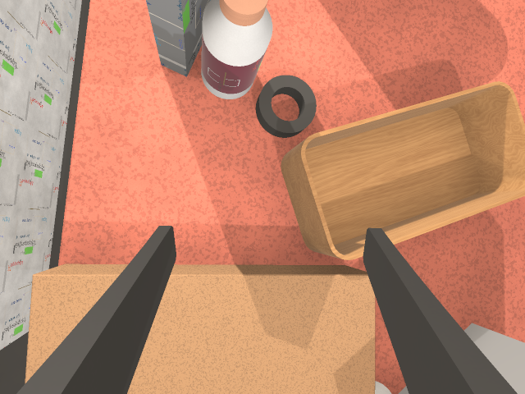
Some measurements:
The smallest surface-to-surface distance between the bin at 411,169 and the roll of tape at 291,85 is 13 mm.
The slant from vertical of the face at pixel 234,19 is 2°.
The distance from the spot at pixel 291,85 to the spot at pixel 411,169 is 150 mm.
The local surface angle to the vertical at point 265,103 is 90°.
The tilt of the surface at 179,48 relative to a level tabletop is 90°.
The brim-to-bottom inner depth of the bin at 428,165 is 64 mm.
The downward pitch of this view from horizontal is 79°.
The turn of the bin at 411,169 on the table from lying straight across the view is 18°.
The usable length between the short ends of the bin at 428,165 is 201 mm.
